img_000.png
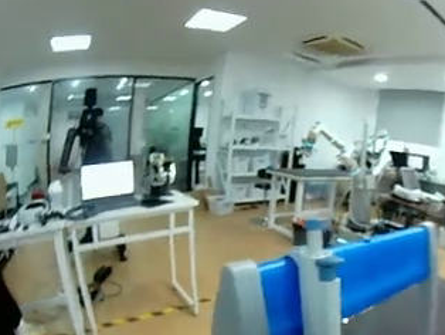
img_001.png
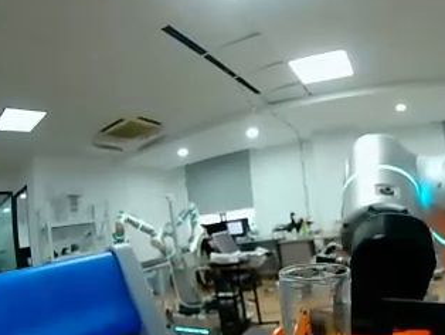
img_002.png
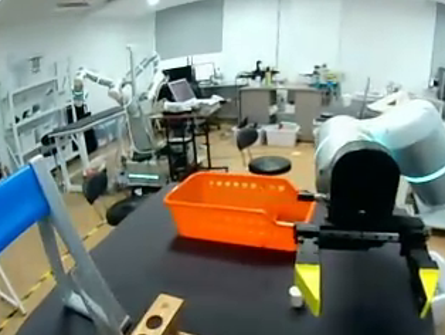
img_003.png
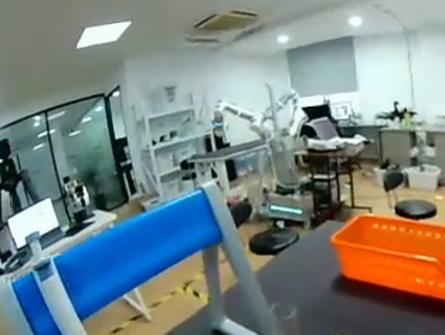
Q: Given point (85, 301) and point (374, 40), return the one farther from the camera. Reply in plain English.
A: Comparing point (85, 301) with point (374, 40), the object at greater depth is point (374, 40).
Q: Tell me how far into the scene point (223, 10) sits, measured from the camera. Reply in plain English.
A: From the lens, point (223, 10) is about 3.63 m away.
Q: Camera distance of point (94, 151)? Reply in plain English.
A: Seen from the camera, point (94, 151) lies at a depth of 5.68 m.
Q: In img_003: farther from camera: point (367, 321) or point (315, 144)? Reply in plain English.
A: Comparing point (367, 321) with point (315, 144), the object at greater depth is point (315, 144).
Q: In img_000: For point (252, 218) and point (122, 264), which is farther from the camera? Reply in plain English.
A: Ranking point (252, 218) and point (122, 264) by depth, the farther comes out as point (252, 218).
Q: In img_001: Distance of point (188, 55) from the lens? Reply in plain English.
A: The distance between the lens and point (188, 55) is 2.71 m.
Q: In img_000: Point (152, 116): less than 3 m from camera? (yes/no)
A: no
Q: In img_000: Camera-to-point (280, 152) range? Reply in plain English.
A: Point (280, 152) is at a depth of 5.32 m.
